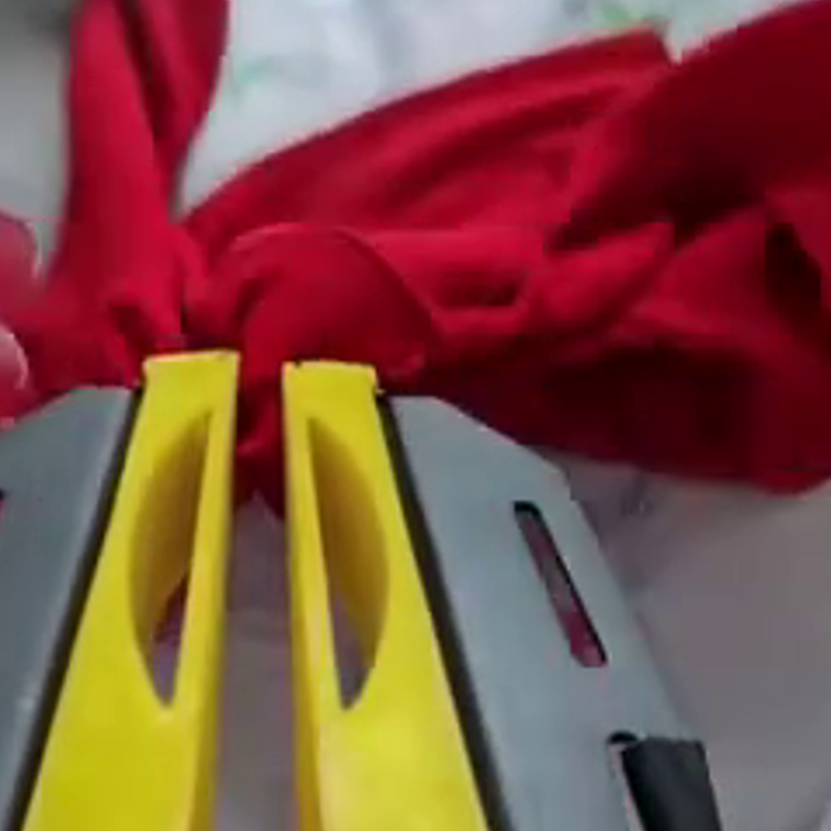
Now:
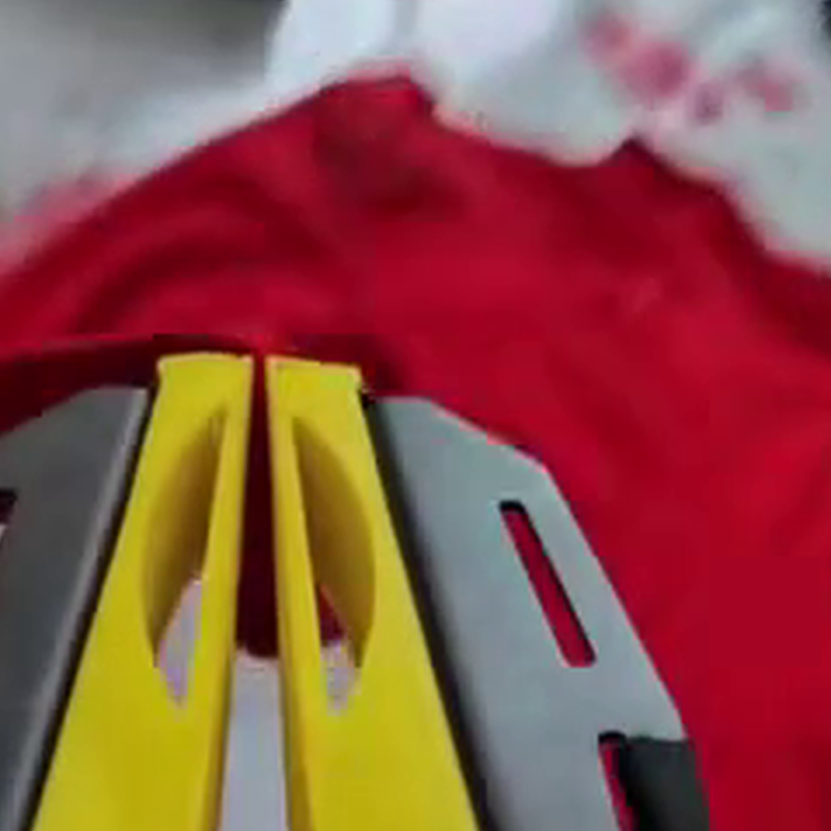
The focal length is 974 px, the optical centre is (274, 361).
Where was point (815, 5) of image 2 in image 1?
out of view
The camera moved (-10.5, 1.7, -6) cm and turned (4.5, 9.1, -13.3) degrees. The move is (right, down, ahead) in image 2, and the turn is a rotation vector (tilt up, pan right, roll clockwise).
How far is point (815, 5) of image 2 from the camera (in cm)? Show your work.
Match in image 1: out of view, so can't triangulate
Depth by eye ≈ 92.5 cm
